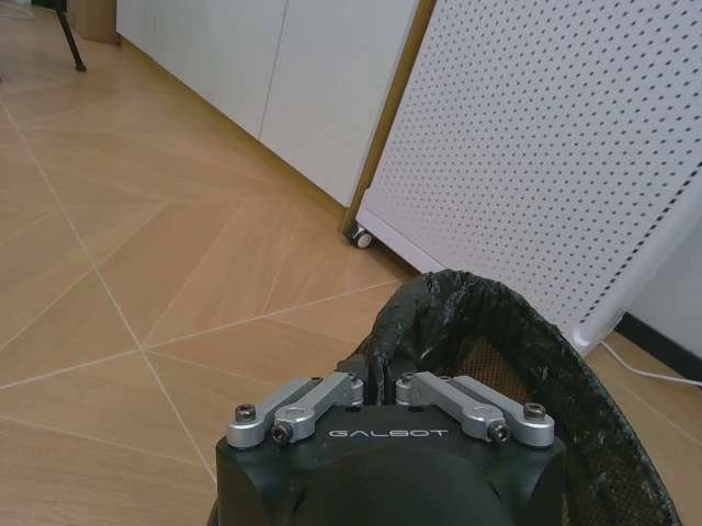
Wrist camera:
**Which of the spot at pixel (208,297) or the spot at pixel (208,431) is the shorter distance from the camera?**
The spot at pixel (208,431)

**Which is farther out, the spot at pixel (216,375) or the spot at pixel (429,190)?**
The spot at pixel (429,190)

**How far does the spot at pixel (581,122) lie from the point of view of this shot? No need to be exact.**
67 cm

